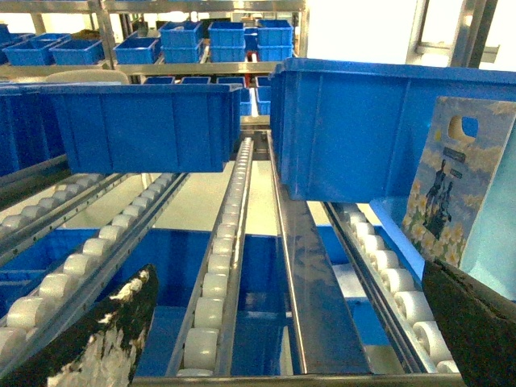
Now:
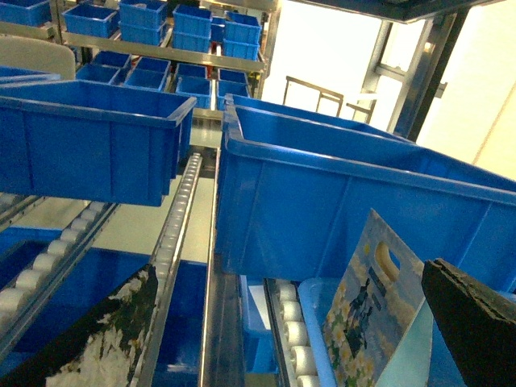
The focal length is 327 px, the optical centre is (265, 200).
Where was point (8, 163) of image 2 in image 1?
[90, 145]
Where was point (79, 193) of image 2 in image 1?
[150, 165]
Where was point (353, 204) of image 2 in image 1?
[415, 110]
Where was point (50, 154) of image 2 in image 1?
[123, 132]
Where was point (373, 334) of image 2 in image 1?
[457, 203]
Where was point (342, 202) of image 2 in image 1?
[403, 110]
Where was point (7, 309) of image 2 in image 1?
[108, 239]
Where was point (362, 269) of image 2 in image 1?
[435, 156]
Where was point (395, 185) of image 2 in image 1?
[457, 85]
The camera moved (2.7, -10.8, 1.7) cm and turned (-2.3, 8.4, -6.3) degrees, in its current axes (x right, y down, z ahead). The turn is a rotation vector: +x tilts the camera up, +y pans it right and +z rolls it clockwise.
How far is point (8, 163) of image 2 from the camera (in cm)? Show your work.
Same point in image 1: (90, 145)
Lens distortion: small
Corrected for the turn = (90, 145) rotated by (2.3, -8.4, 6.3) degrees = (30, 102)
Shift in y = 102 - 163 = -61 px
Pixels from centre = 102 - 200 = -98 px
Depth = (focal length × move down - pixels from centre × move ahead) / shift = (327 × (-10.8) - (-98) × 1.7) / (-61) = (-3531.6 - (-166.6)) / (-61) = -3365 / (-61) = 55.2 cm
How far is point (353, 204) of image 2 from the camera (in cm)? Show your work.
Same point in image 1: (415, 110)
Lens distortion: small
Corrected for the turn = (415, 110) rotated by (2.3, -8.4, 6.3) degrees = (371, 115)
Shift in y = 115 - 204 = -89 px
Pixels from centre = 115 - 200 = -85 px
Depth = (focal length × move down - pixels from centre × move ahead) / shift = (327 × (-10.8) - (-85) × 1.7) / (-89) = (-3531.6 - (-144.5)) / (-89) = -3387.1 / (-89) = 38.1 cm
